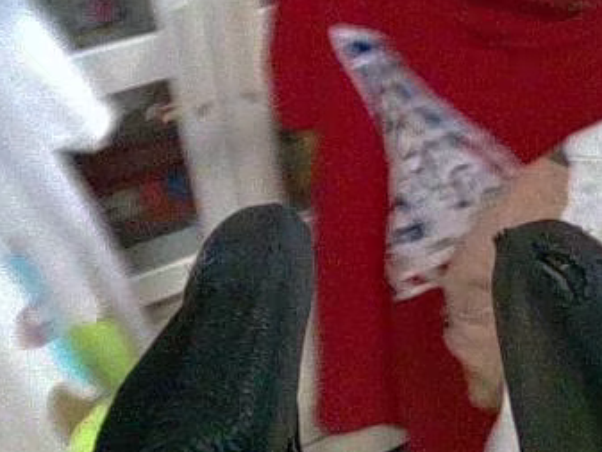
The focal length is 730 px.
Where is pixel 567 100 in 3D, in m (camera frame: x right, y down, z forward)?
(0.155, -0.073, 0.415)

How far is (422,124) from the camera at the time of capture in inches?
19.24

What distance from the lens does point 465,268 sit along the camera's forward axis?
0.510 meters

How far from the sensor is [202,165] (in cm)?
97.9

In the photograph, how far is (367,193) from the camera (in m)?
0.551

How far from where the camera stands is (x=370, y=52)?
483 mm

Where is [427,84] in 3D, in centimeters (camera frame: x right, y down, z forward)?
(8.3, -9.2, 47.0)

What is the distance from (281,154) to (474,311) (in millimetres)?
542

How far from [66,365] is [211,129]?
1.860 feet

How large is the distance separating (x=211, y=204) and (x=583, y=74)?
27.22 inches

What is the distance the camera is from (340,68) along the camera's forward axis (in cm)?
50.4

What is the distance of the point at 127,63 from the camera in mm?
855

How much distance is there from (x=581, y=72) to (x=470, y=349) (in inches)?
9.17

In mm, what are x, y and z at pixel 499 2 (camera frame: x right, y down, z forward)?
(114, -129, 410)

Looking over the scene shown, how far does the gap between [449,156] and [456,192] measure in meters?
0.028

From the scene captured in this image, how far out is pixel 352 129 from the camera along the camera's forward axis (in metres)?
0.527

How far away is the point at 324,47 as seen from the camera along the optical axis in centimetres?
50.0
